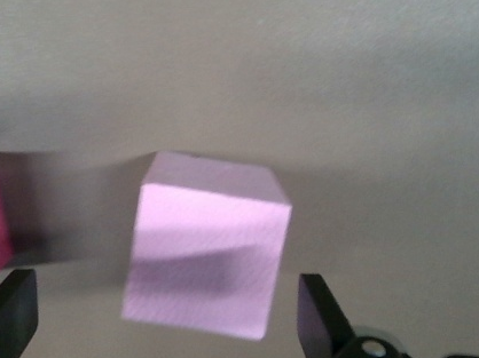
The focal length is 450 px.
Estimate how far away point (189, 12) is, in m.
0.226
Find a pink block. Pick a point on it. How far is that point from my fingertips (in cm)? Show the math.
Where the fingertips would meet: pixel (168, 296), depth ≈ 16.4 cm
Pink block: pixel (211, 215), depth ≈ 17.3 cm
Ahead = object depth - fingertip depth = 17.3 - 16.4 = 0.9 cm
Right of the fingertips ≈ 1.6 cm
Down from the fingertips ≈ -2.8 cm
Distance = √(ahead² + right² + down²) = √(0.9² + 1.6² + (-2.8)²) = 3.3 cm
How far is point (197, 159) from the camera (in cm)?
23.0
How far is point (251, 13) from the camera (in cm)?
22.6
